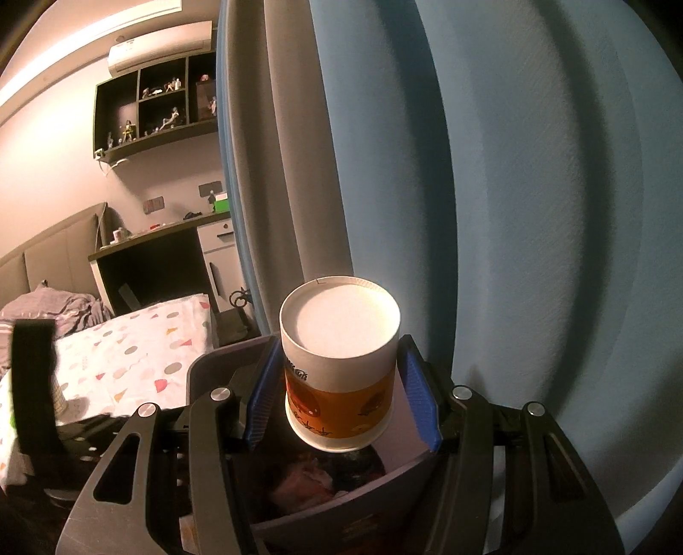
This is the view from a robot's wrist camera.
### Less than 20 cm from the camera: is that where the bin located at (205,363) is?
No

### Which of the spot at pixel (403,276) and the spot at pixel (291,181) is at the front, depth-wise?
Closer: the spot at pixel (403,276)

### Say the depth of the spot at pixel (162,407).
Its depth is about 24.9 cm.

